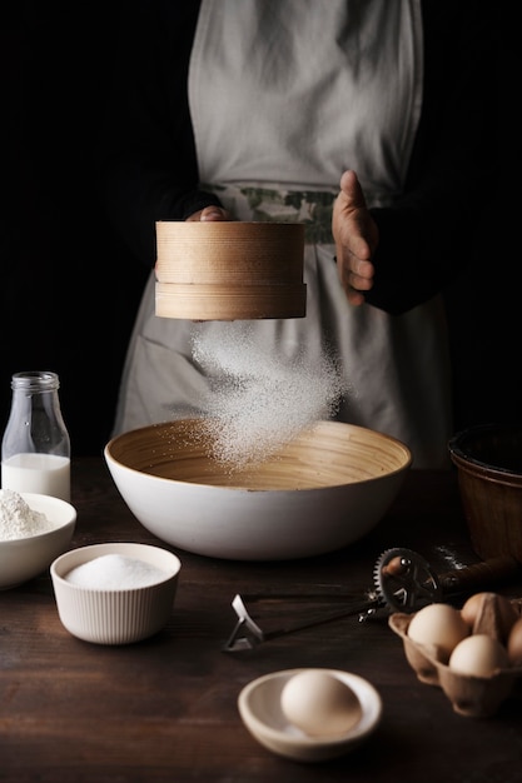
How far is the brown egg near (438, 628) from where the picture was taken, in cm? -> approximately 107.1 centimetres
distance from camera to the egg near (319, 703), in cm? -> approximately 98.6 centimetres
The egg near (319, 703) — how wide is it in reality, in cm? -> approximately 4.2 centimetres
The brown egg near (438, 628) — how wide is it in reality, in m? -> approximately 0.041 metres
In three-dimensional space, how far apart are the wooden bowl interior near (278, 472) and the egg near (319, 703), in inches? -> approximately 21.4 inches
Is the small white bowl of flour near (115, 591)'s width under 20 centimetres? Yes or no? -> yes
